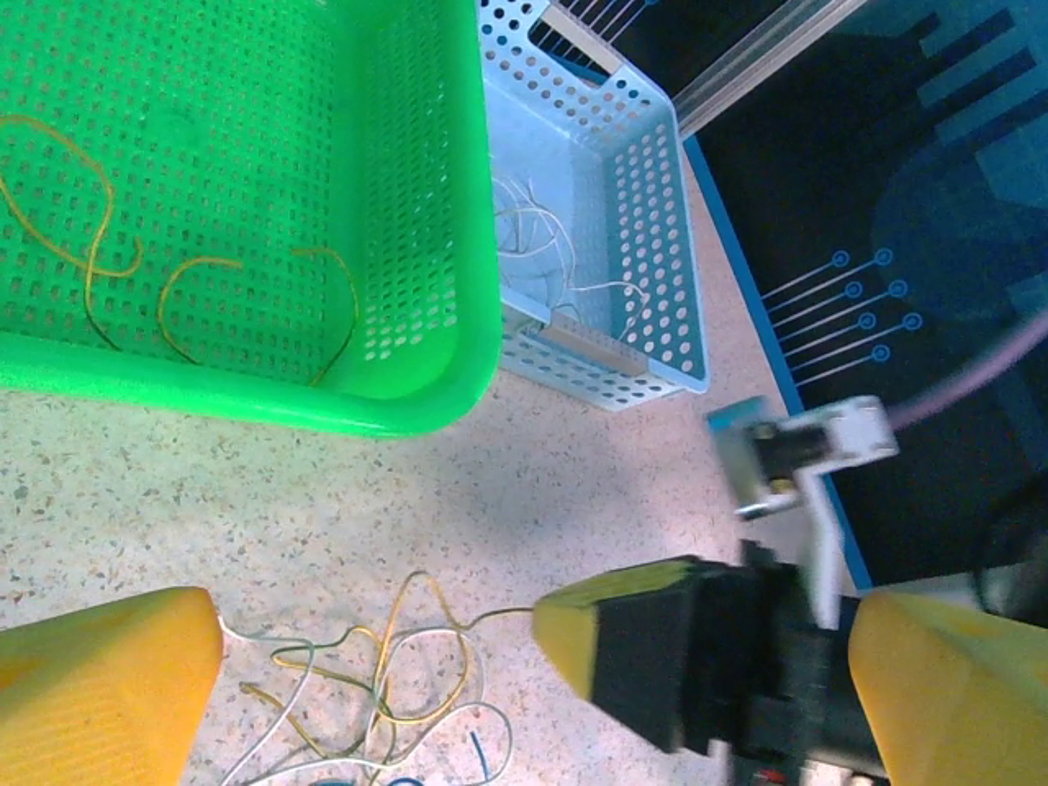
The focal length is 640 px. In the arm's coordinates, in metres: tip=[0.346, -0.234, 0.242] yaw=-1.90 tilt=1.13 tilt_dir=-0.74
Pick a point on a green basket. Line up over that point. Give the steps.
Green basket: pixel (256, 130)
Spot straight below the gripper: (157, 694)
Error right in the picture ≈ -0.029 m (measured in the arm's xy plane; from this camera angle, the point appears right of the landing spot)
Error up in the picture ≈ 0.292 m
Picture right, in the arm's axes = (cos(yaw), sin(yaw)) = (cos(-1.90), sin(-1.90)) = (-0.323, -0.946)
Picture up, in the arm's axes = (-sin(yaw), cos(yaw)) = (0.946, -0.323)
Move = error right · picture right + error up · picture up = -0.029 · (-0.323, -0.946) + 0.292 · (0.946, -0.323) = (0.286, -0.067) m
Target = tip + move = (0.346, -0.234) + (0.286, -0.067) = (0.632, -0.301) m
Length of the move = √(0.286² + (-0.067)²) = 0.294 m
Lined up to begin with (within 0.02 m)? 0.294 ≥ 0.02, so no
